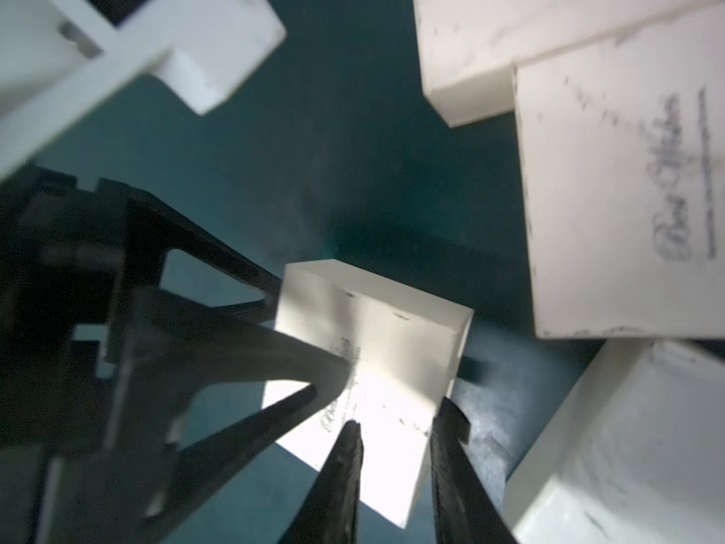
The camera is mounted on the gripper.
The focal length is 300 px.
So how far away from us is the cream box at (x=652, y=189) in this picture, in centimetres?
Estimated at 8.1 cm.
Which sits closer to the camera, the spot at (x=446, y=517) or the spot at (x=605, y=259), in this frame?
Pretty sure it's the spot at (x=446, y=517).
Tell me the distance between the camera and the spot at (x=633, y=241). Give it in centimetres.
About 8.4 cm.
Estimate depth: the spot at (x=657, y=356). Give it in centimetres.
I'd say 8.4 cm.
